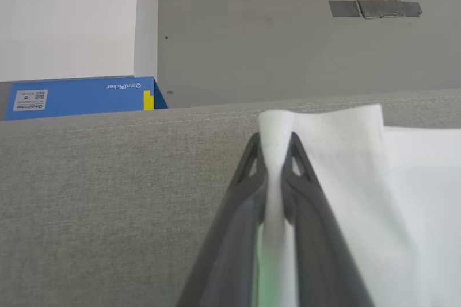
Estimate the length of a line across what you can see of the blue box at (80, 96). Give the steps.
True span ≈ 19.2 cm
Endpoints: (8, 102), (159, 90)
Apparent span = √((159 − 8)² + (102 − 90)²) = 151 px
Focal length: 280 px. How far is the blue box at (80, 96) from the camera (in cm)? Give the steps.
Depth = focal length × true span / apparent span = 280 × 19.2 / 151 = 35.6 cm
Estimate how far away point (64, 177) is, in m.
0.147
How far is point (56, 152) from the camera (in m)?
0.153
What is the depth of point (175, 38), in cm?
58.2
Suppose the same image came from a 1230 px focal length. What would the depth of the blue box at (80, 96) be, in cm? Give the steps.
Depth = focal length × true span / apparent span = 1230 × 19.2 / 151 = 156.4 cm
